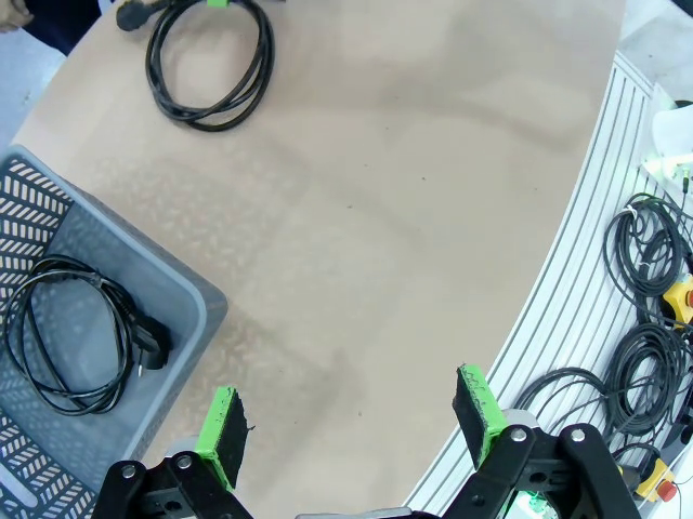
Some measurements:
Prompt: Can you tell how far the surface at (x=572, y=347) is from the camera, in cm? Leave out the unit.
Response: 54.5

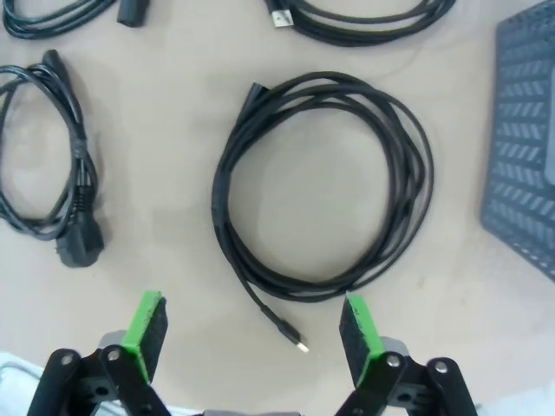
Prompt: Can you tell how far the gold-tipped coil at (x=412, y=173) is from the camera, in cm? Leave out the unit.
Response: 22.3

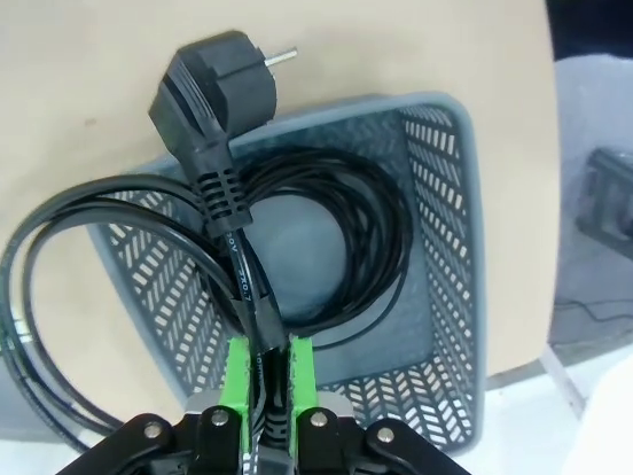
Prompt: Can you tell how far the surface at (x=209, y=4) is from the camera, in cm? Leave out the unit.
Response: 28.2

